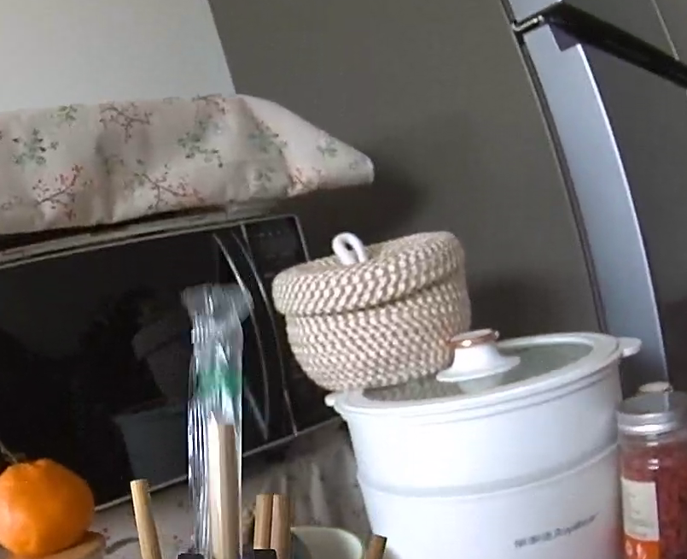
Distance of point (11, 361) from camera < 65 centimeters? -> yes
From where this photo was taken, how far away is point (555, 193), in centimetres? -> ~69.8 centimeters
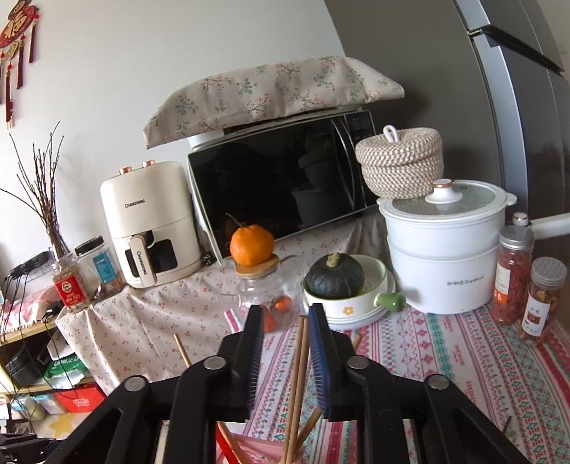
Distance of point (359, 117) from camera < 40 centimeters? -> no
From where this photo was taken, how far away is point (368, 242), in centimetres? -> ~71.7 centimeters
